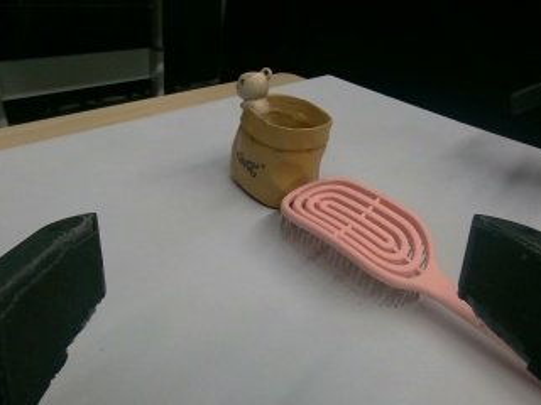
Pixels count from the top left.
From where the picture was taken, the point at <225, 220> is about 30.4 centimeters away.
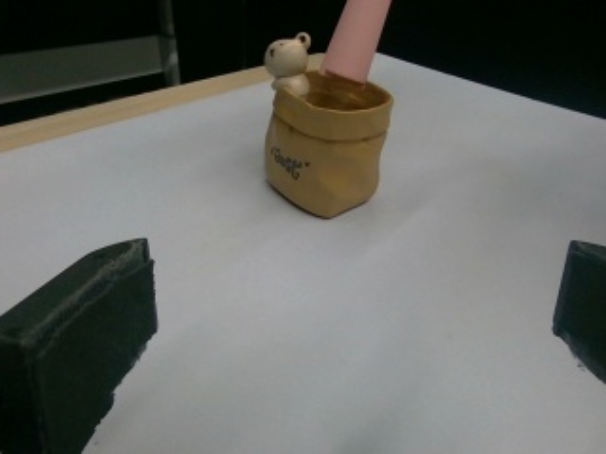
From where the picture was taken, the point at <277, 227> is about 27.1 centimeters away.
